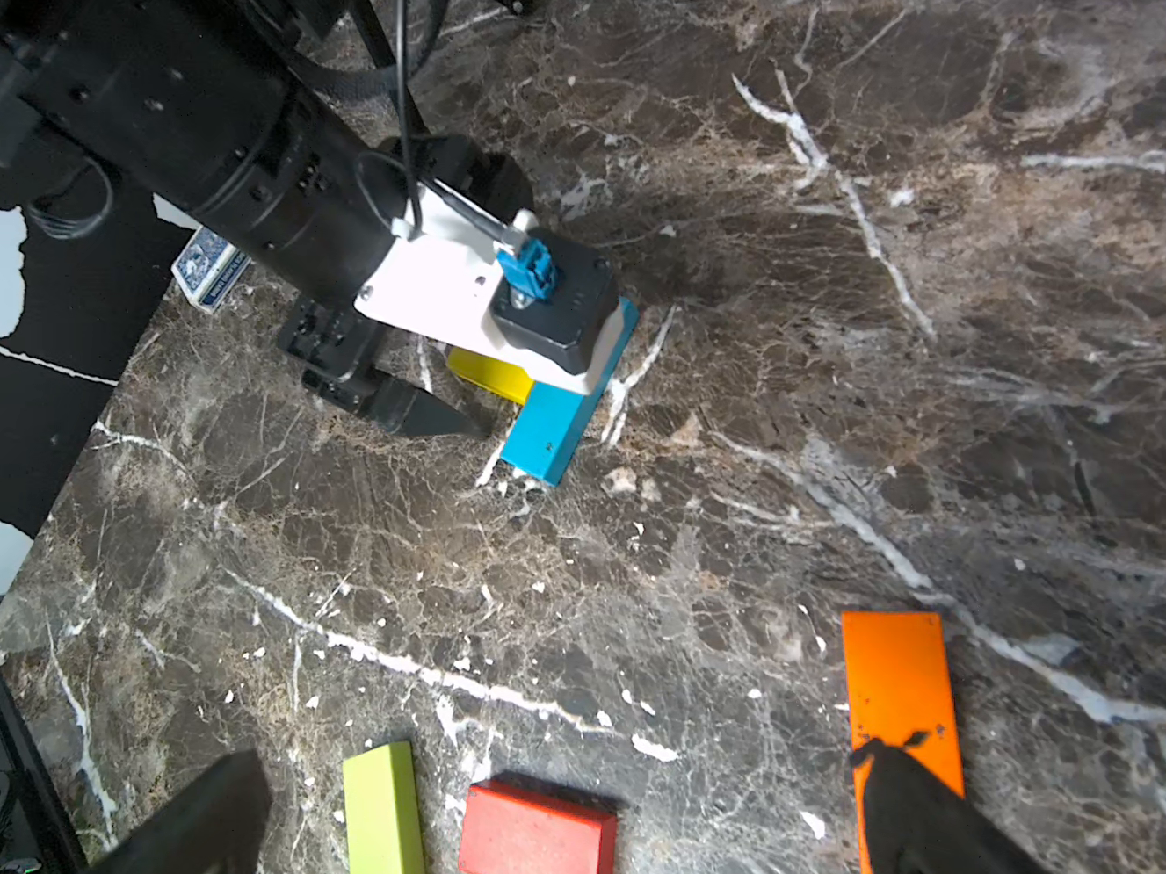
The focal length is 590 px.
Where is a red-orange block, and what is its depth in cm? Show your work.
Pixel: (534, 843)
Endpoints: (463, 828), (612, 869)
Size in pixels = sqrt((612 - 463)^2 + (869 - 828)^2) = 155 px
Actual size ≈ 6.2 cm
Distance from the camera = focal length * actual size / size in pixels = 590 * 6.2 / 155 = 23.6 cm
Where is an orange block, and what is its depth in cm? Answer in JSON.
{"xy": [891, 642], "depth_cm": 19.1}
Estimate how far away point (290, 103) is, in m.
0.190
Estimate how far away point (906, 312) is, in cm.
23.2
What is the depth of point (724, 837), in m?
0.209
